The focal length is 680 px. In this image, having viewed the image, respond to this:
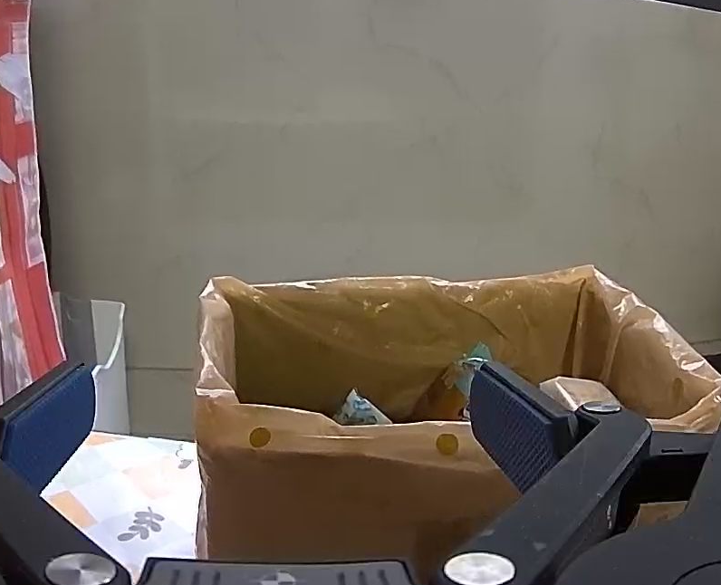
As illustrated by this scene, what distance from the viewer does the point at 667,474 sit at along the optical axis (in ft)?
0.306

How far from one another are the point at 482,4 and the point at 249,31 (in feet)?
1.758

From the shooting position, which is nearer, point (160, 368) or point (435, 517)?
point (435, 517)

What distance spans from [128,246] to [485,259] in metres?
0.875

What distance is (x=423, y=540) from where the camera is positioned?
335 mm

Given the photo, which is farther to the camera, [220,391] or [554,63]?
[554,63]

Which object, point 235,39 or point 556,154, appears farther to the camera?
point 556,154

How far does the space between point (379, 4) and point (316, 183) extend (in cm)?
43.2

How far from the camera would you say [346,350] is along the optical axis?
0.499 m

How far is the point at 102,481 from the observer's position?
573 mm

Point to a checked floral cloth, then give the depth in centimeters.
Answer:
[120, 494], 56.1 centimeters

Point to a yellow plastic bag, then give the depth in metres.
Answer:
(346,468), 0.310 metres

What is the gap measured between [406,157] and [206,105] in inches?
18.54

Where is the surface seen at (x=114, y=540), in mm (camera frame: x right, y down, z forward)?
(-195, 209, 506)

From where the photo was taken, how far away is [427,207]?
63.14 inches

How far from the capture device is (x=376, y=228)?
1603 mm

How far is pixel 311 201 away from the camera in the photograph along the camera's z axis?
154.8 cm

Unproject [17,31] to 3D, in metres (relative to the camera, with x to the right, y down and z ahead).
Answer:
(-0.406, -0.307, 0.687)

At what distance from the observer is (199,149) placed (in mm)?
1453
